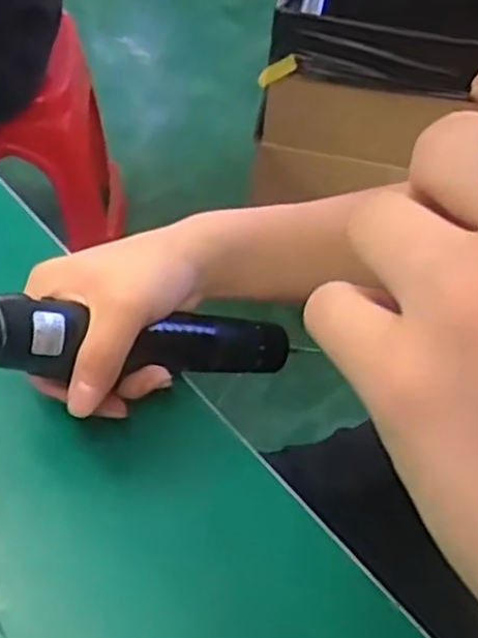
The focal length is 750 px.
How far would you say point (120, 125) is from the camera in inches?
66.96

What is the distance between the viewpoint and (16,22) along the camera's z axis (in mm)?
942

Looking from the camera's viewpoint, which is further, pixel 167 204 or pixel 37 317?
pixel 167 204

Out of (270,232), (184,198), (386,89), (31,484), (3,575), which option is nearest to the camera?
(3,575)

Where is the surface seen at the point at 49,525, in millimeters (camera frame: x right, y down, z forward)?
(-101, 110, 392)

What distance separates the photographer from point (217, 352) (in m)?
0.456

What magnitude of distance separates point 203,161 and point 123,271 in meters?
1.049

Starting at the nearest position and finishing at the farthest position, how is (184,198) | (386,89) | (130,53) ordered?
(386,89) < (184,198) < (130,53)

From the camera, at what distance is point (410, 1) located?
138.2 centimetres

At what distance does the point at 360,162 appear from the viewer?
3.659 feet

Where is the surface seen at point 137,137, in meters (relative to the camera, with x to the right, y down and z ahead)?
(-0.231, -0.409, 1.723)

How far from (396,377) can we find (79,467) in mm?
309

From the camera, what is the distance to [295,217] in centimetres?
45.6

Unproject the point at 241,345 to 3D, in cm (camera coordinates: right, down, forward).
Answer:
(0.1, 1.7, 46.1)

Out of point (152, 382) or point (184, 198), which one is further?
point (184, 198)

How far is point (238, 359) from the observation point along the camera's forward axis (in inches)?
18.29

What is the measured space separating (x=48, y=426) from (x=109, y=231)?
891 mm

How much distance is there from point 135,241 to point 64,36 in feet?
3.167

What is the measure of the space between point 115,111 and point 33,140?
59.9cm

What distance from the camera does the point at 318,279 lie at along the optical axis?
461mm

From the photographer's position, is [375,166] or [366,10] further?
[366,10]

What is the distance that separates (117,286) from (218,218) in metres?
0.082

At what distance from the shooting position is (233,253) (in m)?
0.434
